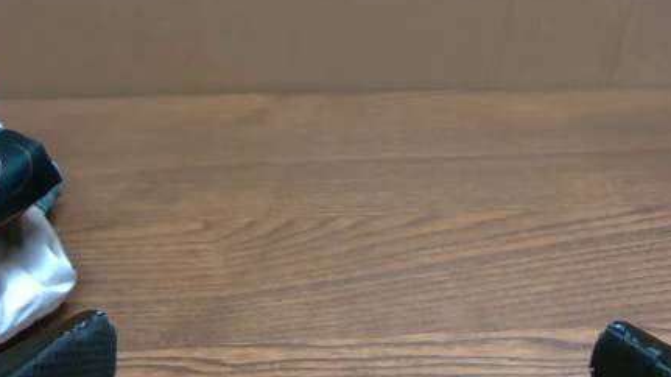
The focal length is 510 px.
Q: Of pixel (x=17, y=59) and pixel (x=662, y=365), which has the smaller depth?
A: pixel (x=662, y=365)
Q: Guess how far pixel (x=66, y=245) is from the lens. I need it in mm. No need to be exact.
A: 385 millimeters
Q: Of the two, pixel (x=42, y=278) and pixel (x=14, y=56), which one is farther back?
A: pixel (x=14, y=56)
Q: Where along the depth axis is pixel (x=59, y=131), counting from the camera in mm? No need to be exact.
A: 542 millimeters
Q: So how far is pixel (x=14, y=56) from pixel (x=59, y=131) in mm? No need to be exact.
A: 140 millimeters
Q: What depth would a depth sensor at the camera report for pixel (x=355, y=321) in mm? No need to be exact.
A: 316 millimeters
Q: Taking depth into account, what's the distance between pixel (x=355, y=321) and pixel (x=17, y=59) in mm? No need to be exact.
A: 533 millimeters
